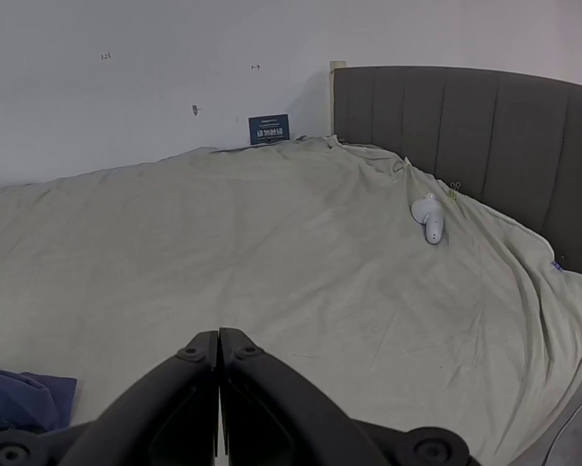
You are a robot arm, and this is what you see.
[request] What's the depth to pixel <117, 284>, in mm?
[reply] 403 mm
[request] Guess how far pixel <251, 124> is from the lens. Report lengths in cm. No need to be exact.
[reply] 120 cm
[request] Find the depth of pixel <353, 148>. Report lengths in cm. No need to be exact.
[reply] 92 cm
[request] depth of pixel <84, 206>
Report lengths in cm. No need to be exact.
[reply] 66 cm
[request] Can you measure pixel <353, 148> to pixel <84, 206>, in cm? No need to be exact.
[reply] 82 cm
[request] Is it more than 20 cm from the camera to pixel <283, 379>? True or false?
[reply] false
